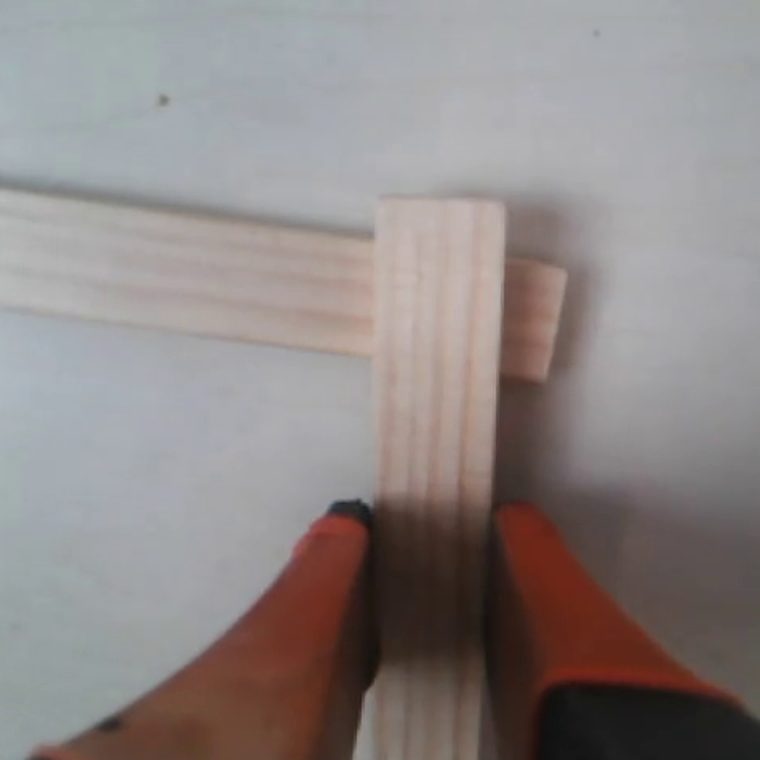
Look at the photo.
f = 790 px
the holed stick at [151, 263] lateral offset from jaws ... Left 4.0 cm.
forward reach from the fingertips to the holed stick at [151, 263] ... 0.9 cm.
